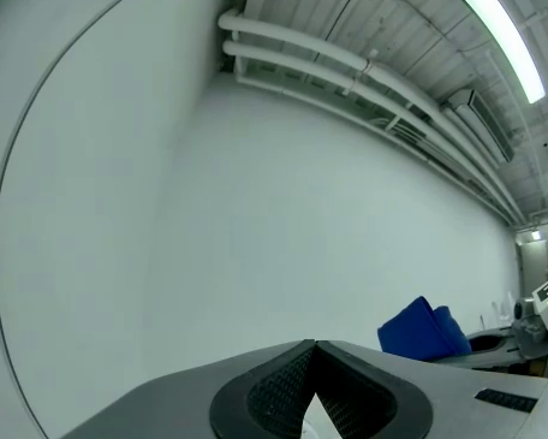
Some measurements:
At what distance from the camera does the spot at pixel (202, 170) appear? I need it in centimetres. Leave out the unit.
109.1
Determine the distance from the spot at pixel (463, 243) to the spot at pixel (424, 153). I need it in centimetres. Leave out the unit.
119.8
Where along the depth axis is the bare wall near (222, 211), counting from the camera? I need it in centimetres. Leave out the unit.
103.9
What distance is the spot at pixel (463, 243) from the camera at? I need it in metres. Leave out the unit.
1.435
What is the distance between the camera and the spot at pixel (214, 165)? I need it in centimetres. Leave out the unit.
111.8
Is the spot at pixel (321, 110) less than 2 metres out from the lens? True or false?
true
